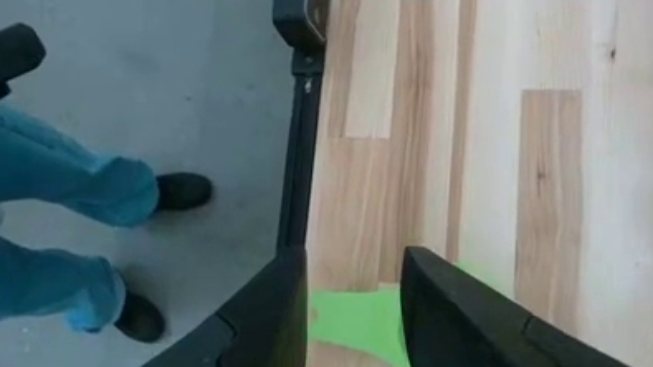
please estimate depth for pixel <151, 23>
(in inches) The depth is 58.3 in.
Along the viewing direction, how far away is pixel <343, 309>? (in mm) It's 337 mm away.
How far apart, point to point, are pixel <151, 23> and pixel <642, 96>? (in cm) Roughly 138.2 cm in a straight line.
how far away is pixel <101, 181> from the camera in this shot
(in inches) The camera is 43.6 in from pixel <101, 181>.
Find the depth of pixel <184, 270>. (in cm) Somewhere near 132.0 cm.
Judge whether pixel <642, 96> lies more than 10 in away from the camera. yes
